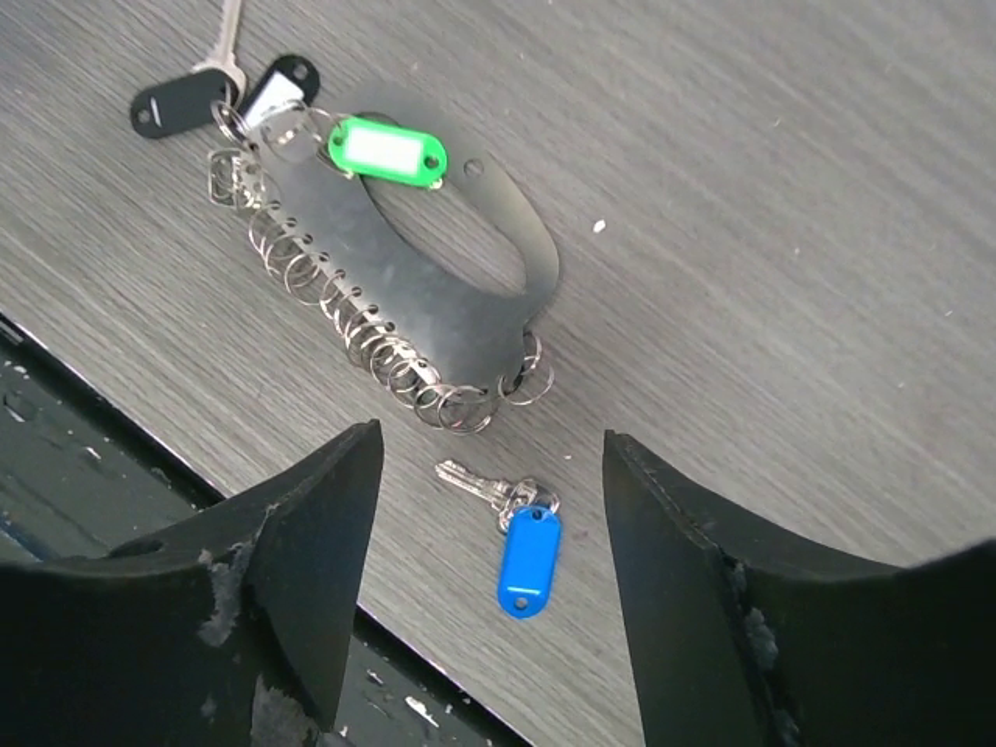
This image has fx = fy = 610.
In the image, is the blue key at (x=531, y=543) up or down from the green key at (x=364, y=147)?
Down
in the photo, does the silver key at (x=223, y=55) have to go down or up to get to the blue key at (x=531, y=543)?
Down
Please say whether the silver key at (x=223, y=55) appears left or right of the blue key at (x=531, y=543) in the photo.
Left
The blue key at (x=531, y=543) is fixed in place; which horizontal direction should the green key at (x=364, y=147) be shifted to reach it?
Right
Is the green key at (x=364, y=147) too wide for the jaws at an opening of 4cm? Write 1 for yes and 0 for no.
0
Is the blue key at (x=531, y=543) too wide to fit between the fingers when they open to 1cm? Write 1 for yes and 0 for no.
1
